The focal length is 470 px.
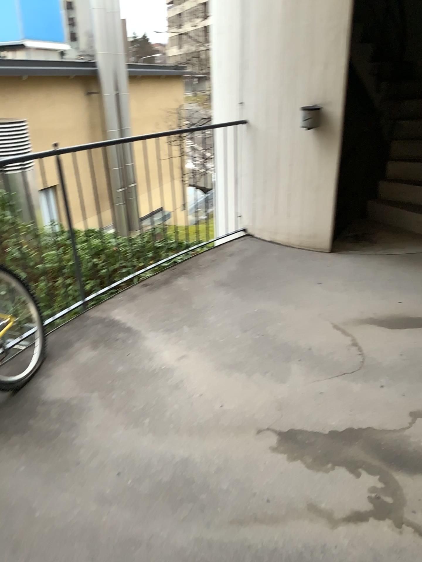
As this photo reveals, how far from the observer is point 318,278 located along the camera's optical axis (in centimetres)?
345

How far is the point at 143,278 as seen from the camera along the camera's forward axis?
11.4ft

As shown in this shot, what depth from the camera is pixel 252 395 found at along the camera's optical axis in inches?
86.6

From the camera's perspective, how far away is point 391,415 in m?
2.04

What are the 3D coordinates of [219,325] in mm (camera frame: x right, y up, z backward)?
(59, -304, -2830)

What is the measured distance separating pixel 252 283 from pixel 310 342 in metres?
0.86

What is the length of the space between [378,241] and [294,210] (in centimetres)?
90

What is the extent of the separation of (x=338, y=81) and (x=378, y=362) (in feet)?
7.00

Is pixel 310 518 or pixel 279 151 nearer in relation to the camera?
pixel 310 518

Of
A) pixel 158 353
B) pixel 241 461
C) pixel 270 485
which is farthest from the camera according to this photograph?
pixel 158 353

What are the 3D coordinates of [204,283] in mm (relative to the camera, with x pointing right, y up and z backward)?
(-41, -61, -3416)

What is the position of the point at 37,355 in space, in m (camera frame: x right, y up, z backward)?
(-0.92, -0.43, -2.49)

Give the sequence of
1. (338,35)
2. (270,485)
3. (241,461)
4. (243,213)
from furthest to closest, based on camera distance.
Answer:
(243,213), (338,35), (241,461), (270,485)

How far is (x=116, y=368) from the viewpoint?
242 centimetres

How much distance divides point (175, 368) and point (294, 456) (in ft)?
2.63

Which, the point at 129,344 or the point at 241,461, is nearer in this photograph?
the point at 241,461

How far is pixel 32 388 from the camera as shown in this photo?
7.48 ft

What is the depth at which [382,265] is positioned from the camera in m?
3.69

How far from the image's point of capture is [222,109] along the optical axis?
4273 mm

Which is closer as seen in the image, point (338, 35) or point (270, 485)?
point (270, 485)

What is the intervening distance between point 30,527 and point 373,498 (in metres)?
1.19

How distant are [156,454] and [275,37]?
312 cm

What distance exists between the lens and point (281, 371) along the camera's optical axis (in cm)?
238
